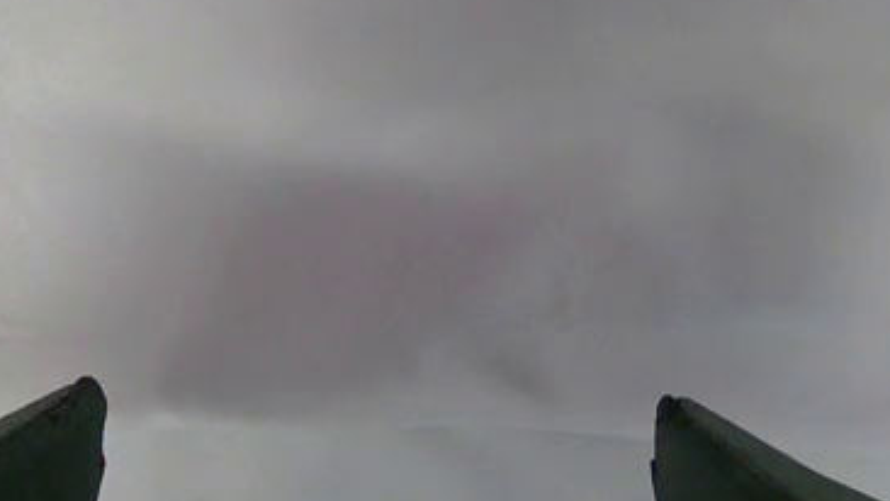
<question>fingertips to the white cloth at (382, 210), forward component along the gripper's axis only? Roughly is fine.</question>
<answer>0.05 metres from the fingertips.</answer>
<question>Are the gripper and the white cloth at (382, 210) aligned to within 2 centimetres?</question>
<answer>yes</answer>
